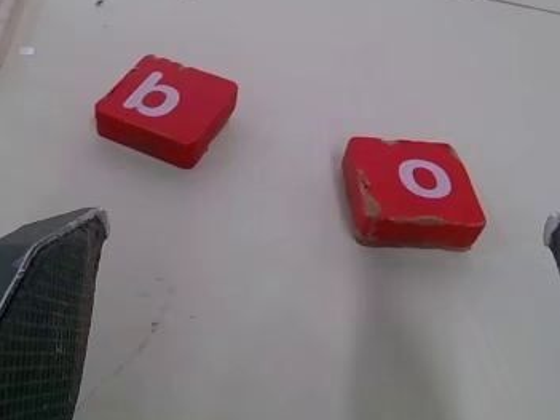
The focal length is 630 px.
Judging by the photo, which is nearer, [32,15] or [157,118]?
[157,118]

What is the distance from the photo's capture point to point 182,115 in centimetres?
15.7

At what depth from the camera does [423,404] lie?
12.5 centimetres

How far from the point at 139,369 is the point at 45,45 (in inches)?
4.24

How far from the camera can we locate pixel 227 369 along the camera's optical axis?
120mm

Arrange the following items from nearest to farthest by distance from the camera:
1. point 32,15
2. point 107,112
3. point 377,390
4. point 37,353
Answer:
point 37,353
point 377,390
point 107,112
point 32,15

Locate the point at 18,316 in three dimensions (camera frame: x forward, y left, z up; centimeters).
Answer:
(6.7, 2.9, -1.2)

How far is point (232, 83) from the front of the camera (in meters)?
0.168

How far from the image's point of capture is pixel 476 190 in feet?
0.555

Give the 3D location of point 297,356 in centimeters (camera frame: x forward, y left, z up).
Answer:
(12.6, -0.3, -2.9)

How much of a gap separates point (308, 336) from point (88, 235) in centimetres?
5.4

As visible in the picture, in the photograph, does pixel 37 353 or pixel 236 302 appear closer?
pixel 37 353

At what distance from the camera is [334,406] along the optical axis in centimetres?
12.1

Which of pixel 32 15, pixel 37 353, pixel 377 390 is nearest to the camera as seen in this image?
pixel 37 353

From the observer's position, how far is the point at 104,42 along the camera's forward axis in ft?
0.598

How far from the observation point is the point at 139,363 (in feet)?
0.379

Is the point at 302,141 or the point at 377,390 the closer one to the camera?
the point at 377,390

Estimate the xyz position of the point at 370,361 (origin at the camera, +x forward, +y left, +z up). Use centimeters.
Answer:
(12.9, -1.8, -3.0)

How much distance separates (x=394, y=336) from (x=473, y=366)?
1.7 centimetres

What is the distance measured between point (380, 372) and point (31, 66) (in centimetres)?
12.2

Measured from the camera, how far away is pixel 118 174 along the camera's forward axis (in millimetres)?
148

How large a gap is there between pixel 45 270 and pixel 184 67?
106 millimetres
